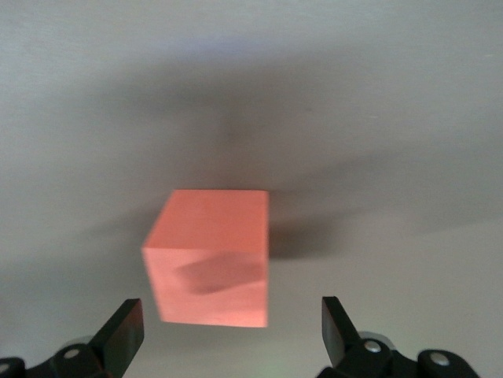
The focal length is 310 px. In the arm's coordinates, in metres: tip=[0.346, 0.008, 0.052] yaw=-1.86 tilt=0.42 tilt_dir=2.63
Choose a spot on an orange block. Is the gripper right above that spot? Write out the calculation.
Orange block: pixel (211, 256)
Where the gripper would land: (234, 293)
Gap right in the picture ≈ -0.011 m
Gap up in the picture ≈ 0.027 m
Picture right, in the arm's axes = (cos(yaw), sin(yaw)) = (cos(-1.86), sin(-1.86)) = (-0.285, -0.958)
Picture up, in the arm's axes = (-sin(yaw), cos(yaw)) = (0.958, -0.285)
Move = gap right × picture right + gap up × picture up = -0.011 × (-0.285, -0.958) + 0.027 × (0.958, -0.285) = (0.029, 0.003) m
Target = tip + move = (0.346, 0.008) + (0.029, 0.003) = (0.375, 0.011) m
Distance to move = √(0.029² + 0.003²) = 0.029 m
Lined up (within 0.02 m)? 0.029 ≥ 0.02, so no
